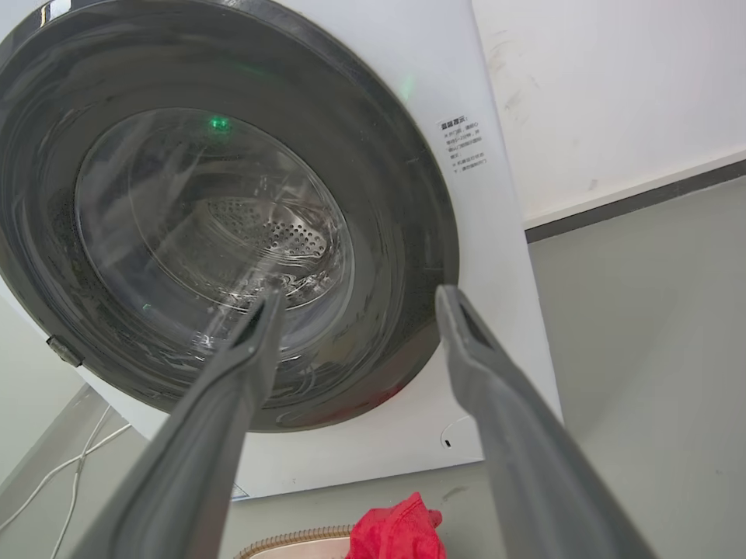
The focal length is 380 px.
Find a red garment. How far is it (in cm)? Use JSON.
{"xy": [392, 534], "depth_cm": 40.3}
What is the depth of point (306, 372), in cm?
46.5
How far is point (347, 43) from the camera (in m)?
0.266
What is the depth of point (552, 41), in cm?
73.1
